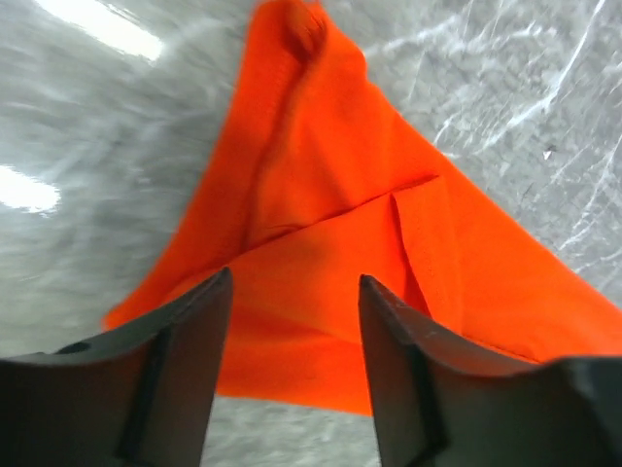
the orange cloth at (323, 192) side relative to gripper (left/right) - Right.
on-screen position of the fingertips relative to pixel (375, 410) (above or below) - Above.
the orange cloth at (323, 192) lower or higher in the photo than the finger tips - Higher.
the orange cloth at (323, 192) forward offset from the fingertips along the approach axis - 2.8 inches.
